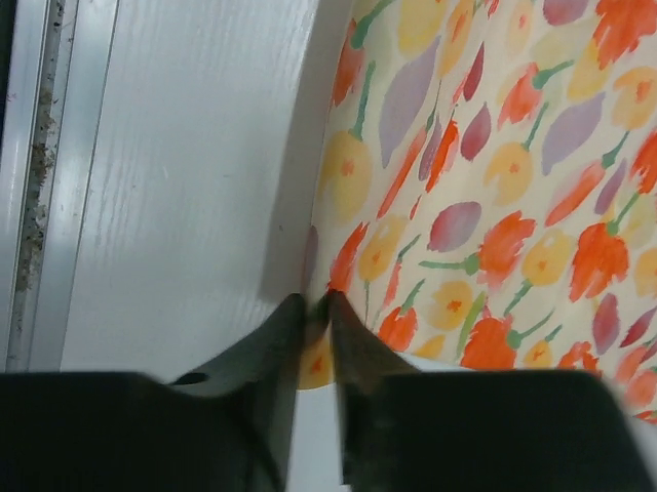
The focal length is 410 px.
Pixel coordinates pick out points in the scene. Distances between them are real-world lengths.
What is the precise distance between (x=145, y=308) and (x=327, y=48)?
5.28 inches

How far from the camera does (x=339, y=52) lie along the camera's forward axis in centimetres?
16.7

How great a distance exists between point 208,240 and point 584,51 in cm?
19.2

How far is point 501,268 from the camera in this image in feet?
0.694

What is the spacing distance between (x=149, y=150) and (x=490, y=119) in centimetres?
15.0

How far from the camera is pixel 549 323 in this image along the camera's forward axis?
22.7 centimetres

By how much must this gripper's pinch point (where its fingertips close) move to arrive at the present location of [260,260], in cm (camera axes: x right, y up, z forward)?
(-2.6, 1.4, 3.3)

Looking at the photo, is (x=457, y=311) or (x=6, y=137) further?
(x=457, y=311)

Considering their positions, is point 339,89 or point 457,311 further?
point 457,311

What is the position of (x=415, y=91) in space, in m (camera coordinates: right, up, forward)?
(0.036, 0.068, 0.173)

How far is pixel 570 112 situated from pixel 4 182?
24.5 centimetres

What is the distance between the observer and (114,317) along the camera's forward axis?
172mm

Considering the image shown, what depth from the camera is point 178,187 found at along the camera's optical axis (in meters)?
0.165

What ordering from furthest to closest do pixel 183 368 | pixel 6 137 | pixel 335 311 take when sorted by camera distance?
pixel 183 368
pixel 6 137
pixel 335 311

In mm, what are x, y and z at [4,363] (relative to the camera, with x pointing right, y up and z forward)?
(-134, -47, 165)

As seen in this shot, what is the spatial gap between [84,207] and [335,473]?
18.6cm

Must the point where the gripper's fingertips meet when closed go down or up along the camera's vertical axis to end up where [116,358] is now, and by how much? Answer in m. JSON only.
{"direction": "down", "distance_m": 0.029}

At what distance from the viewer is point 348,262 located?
0.187 meters

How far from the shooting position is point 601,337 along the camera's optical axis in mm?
240

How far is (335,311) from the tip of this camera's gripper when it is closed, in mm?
28

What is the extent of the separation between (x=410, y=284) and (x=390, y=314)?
0.058 feet

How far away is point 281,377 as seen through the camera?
90mm

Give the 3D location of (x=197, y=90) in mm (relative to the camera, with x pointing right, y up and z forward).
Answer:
(-52, 62, 158)

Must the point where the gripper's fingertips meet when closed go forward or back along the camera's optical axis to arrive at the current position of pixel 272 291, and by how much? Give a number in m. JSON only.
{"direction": "forward", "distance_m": 0.038}

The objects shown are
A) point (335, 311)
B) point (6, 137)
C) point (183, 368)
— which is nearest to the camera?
point (335, 311)

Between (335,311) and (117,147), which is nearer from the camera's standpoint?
(335,311)

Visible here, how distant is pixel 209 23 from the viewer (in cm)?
15.3
